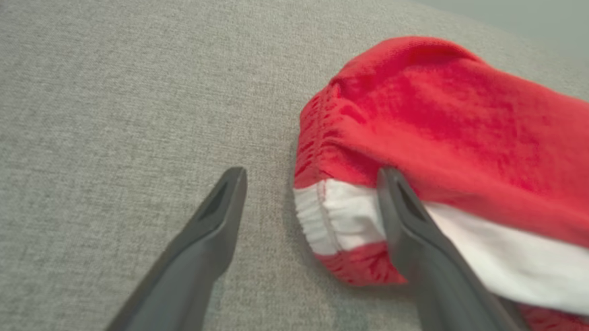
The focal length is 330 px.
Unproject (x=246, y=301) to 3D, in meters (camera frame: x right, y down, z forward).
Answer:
(-0.015, 0.044, 0.108)

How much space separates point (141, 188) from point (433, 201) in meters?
0.101

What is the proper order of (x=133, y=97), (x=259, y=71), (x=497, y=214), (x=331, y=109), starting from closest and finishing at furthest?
1. (x=497, y=214)
2. (x=331, y=109)
3. (x=133, y=97)
4. (x=259, y=71)

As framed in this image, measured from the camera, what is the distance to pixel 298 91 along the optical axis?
6.86 inches

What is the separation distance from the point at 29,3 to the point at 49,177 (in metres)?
0.121

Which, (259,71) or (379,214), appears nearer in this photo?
(379,214)

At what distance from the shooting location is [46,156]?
0.395ft

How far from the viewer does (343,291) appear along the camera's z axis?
0.116 m

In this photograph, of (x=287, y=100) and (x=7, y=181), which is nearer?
(x=7, y=181)

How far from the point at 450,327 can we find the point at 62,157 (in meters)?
0.135

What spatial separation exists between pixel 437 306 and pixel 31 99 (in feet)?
0.535

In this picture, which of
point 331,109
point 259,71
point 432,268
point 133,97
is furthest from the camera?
point 259,71

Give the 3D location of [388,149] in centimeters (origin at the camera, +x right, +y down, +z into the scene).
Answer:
(3.0, -0.5, 10.3)

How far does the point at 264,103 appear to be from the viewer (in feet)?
0.533

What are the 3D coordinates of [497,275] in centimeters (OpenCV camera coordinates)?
(5.8, 3.1, 9.1)

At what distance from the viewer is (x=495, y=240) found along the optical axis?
0.093 metres

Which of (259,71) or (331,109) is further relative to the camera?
(259,71)

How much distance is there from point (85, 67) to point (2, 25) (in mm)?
54

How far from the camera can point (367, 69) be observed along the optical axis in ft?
0.381

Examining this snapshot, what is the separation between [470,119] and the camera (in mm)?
109

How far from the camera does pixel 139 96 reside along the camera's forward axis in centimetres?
14.8

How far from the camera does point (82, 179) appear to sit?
0.118 m

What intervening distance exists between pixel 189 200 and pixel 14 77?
0.098 metres
